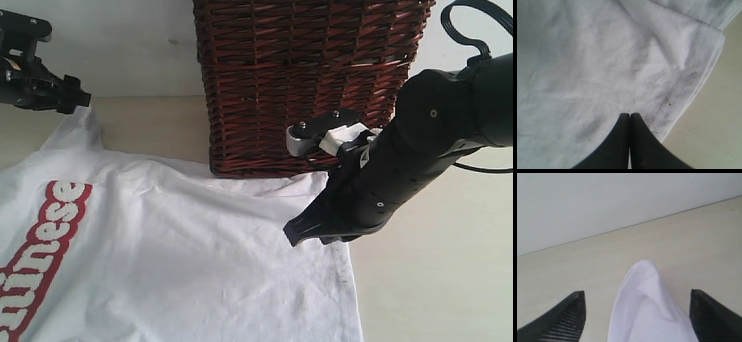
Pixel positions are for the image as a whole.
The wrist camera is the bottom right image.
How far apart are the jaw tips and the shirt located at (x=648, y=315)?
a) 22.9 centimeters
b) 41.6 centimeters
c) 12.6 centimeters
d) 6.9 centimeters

c

